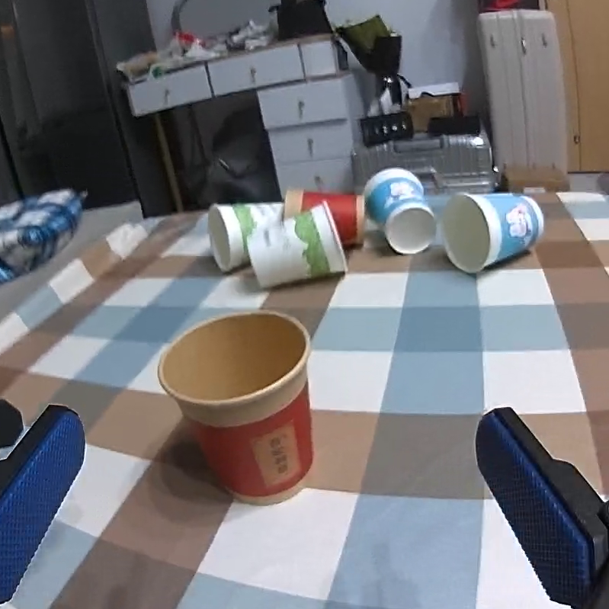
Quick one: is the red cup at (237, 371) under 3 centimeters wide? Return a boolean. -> False
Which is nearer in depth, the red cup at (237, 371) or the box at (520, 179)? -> The red cup.
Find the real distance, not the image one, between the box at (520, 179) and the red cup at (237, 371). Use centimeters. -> Around 148.5 centimeters.
